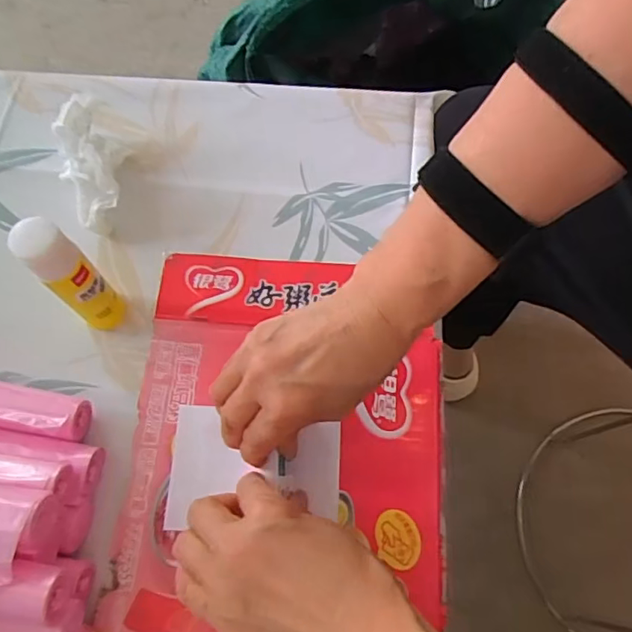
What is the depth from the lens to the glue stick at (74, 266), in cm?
34.9
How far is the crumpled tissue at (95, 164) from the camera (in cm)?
42.7
